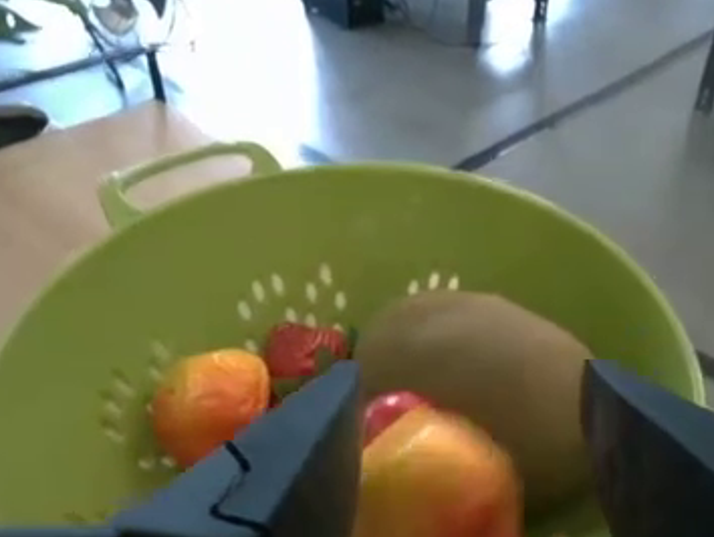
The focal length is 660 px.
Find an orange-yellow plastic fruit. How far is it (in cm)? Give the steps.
Location: (214, 388)
Edges: (158, 439), (257, 356)
Apparent size = √((257 − 158)² + (439 − 356)²) = 129 px
Real size ≈ 3.2 cm
Depth = focal length × real size / apparent size = 660 × 3.2 / 129 = 16.4 cm
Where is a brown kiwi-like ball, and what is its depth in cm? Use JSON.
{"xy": [460, 348], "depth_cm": 15.2}
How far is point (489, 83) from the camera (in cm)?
291.2
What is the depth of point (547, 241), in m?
0.187
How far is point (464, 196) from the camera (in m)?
0.198
